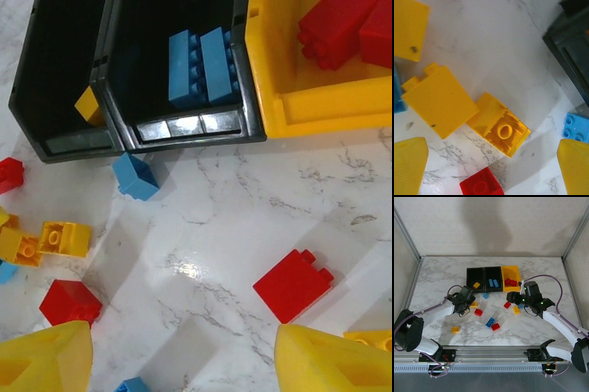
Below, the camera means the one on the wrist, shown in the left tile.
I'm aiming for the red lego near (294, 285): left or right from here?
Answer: Right.
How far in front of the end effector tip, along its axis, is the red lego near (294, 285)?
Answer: 0.104 meters.
